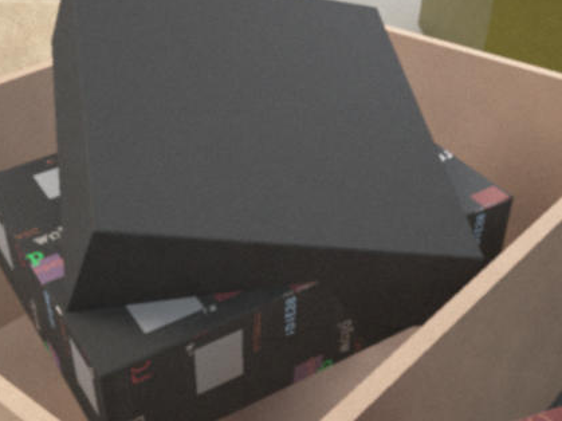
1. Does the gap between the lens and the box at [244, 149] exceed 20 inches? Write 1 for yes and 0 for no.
0
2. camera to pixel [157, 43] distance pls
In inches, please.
Its depth is about 15.3 inches.
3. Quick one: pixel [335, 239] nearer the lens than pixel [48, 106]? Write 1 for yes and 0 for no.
1
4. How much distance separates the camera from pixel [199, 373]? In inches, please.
13.9 inches.
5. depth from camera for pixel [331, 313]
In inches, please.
Pixel [331, 313] sits about 15.0 inches away.
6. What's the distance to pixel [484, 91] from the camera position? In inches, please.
22.4 inches, roughly.
